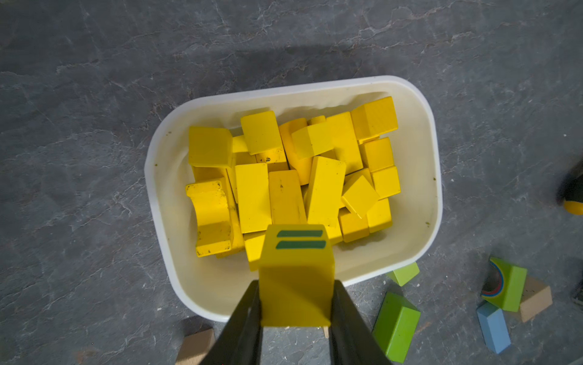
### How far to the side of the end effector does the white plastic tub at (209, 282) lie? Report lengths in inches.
Left: 2.9 inches

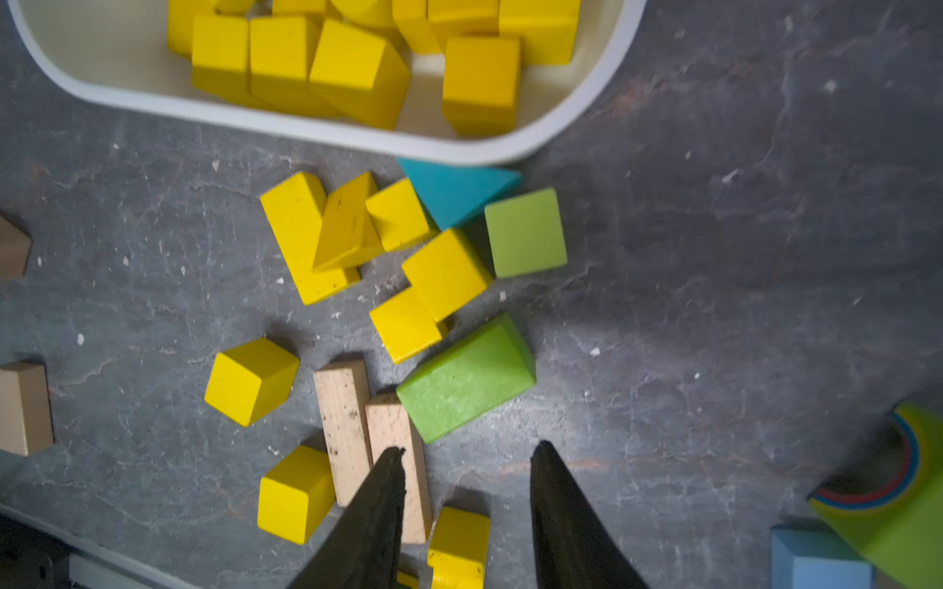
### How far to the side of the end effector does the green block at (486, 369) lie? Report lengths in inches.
Right: 0.4 inches

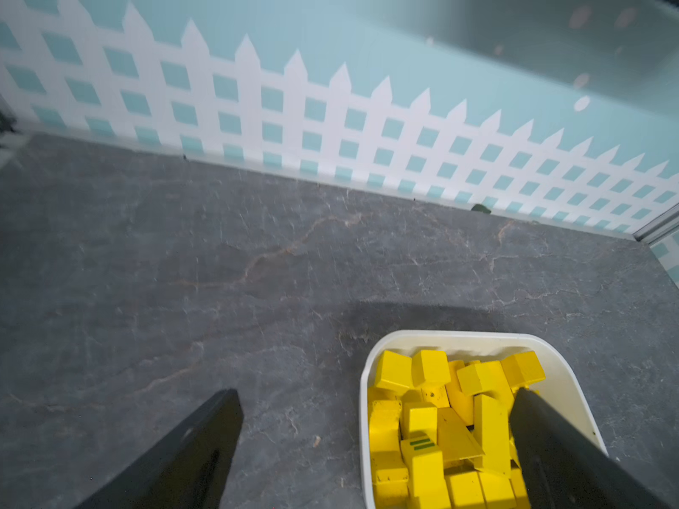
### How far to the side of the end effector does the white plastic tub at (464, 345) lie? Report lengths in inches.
Right: 3.9 inches

